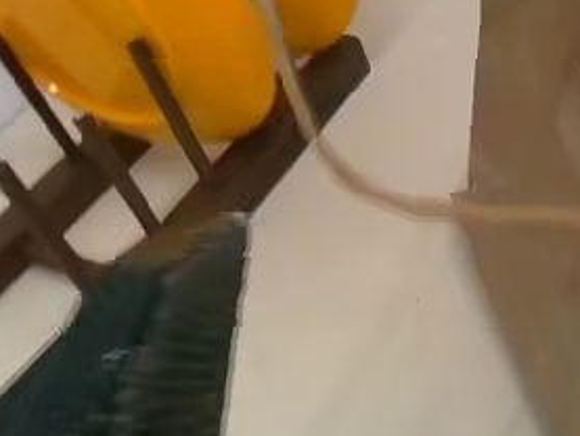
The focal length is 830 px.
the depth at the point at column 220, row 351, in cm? Maybe 9.1 cm.
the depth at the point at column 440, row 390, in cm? Maybe 27.9 cm.
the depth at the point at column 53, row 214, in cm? Maybe 42.5 cm.
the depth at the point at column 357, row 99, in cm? Maybe 42.6 cm.
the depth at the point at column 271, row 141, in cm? Maybe 39.3 cm.
